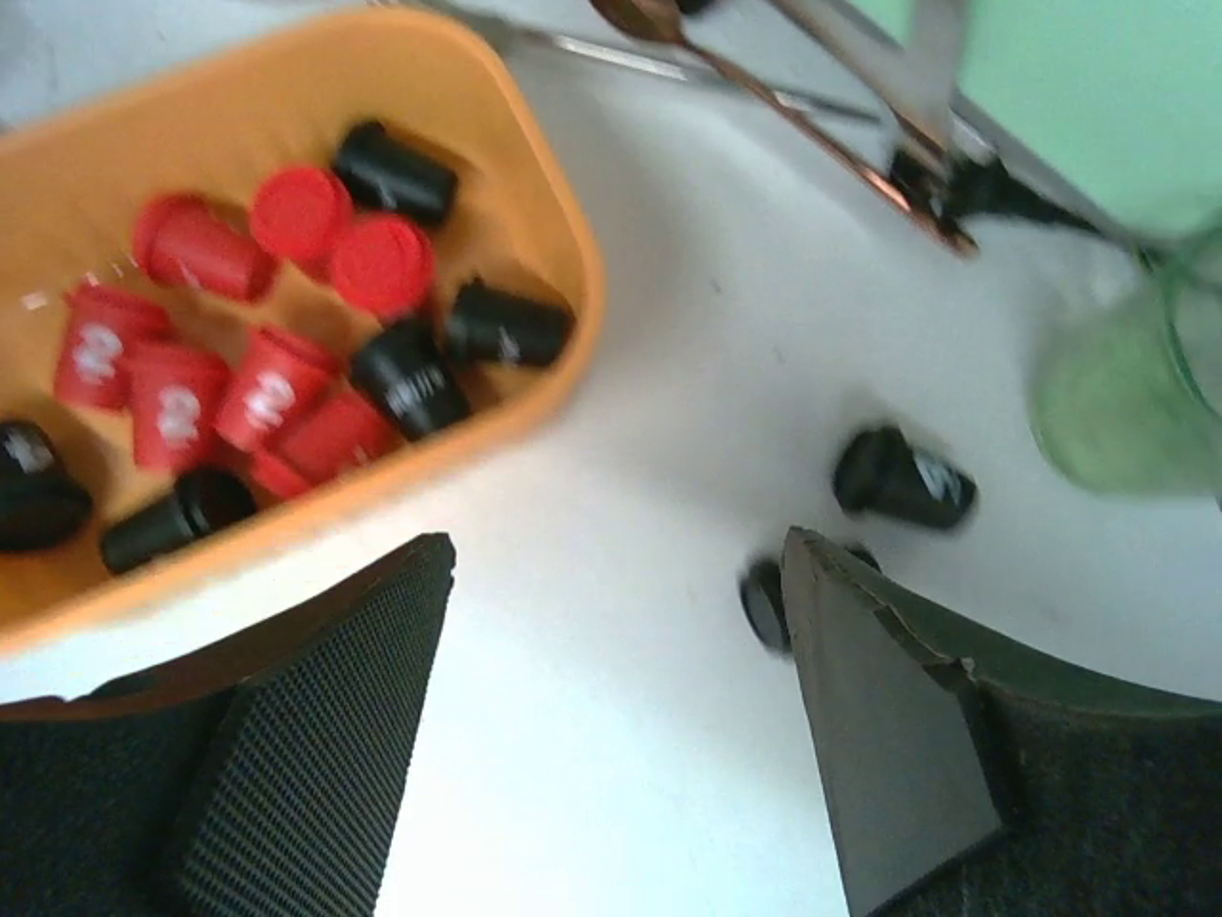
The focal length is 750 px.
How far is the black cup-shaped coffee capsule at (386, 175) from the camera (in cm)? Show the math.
Actual size ~ 4.5 cm
Edges: (342, 146), (447, 215)
Apparent size = sqrt((447 - 342)**2 + (215 - 146)**2) = 126 px
Depth = focal length * actual size / apparent size = 750 * 4.5 / 126 = 26.8 cm
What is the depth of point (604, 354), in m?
0.296
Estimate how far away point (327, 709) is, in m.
0.092
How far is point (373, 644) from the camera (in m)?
0.108
